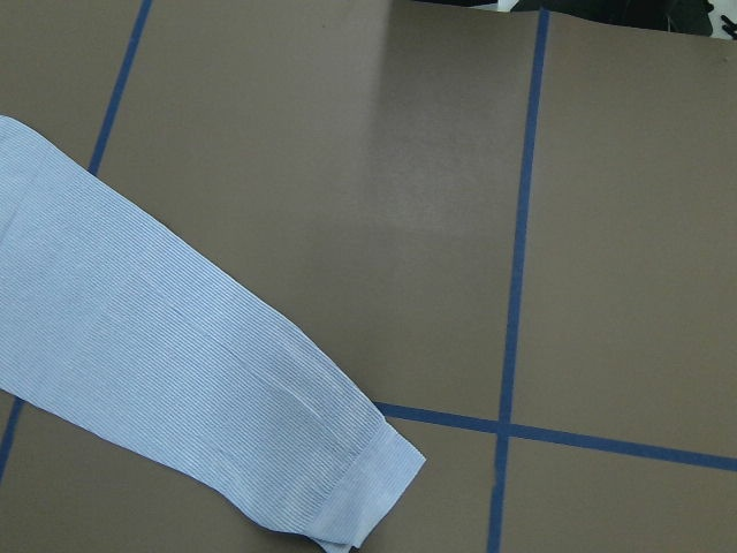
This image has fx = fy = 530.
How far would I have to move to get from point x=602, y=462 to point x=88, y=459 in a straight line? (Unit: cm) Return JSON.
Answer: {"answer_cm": 41.2}
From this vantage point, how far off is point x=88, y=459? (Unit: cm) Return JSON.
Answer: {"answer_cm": 42.9}
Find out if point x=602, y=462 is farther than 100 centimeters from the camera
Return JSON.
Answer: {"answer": false}
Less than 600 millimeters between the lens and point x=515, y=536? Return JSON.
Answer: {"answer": true}
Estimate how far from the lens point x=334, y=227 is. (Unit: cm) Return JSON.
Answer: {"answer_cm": 47.3}
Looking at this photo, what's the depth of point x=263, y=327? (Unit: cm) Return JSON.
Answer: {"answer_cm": 45.1}
